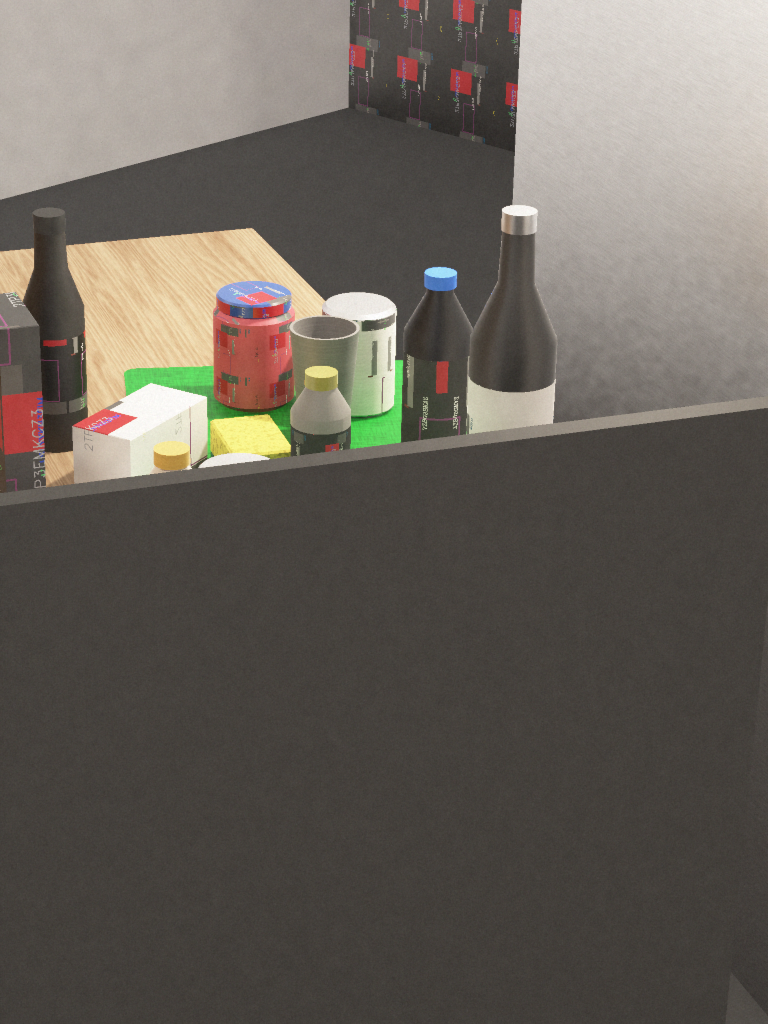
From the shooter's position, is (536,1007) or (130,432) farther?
(130,432)

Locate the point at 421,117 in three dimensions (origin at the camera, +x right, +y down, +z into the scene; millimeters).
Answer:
(94, -985, 5924)

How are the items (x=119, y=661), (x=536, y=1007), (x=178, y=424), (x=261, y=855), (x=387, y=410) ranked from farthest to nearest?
(x=387, y=410) > (x=178, y=424) > (x=536, y=1007) > (x=261, y=855) > (x=119, y=661)

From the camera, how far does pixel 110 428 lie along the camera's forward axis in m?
2.152

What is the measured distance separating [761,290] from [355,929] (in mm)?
952

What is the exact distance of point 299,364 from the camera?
227.6cm

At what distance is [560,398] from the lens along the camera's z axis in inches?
117.30

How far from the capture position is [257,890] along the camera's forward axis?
174.5cm

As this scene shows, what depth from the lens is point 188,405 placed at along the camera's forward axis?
2.206 metres

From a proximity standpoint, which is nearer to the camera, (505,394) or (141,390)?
(505,394)

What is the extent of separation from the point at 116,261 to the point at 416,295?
2048 mm

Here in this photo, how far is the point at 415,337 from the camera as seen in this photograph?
2.207 m

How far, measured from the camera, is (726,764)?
6.084 feet

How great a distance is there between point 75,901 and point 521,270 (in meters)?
0.674

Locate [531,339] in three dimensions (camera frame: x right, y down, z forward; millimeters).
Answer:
(126, -148, 2028)

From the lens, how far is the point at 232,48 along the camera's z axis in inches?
225.03

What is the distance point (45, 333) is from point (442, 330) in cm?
37.3
